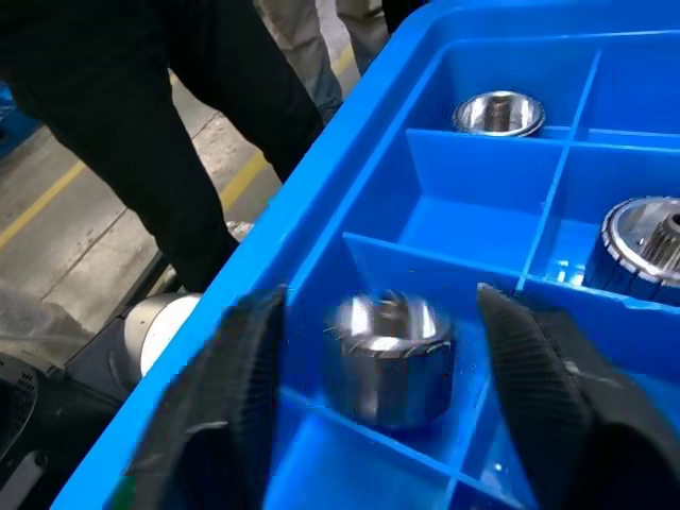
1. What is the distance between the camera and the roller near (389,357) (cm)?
10.6 cm
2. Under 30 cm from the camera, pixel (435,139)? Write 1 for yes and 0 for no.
1
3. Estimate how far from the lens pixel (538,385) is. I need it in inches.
2.8 in
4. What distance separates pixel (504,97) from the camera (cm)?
16.6 cm
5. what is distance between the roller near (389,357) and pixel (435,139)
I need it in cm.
8.8 cm
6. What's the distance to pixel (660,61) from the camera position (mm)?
142 mm
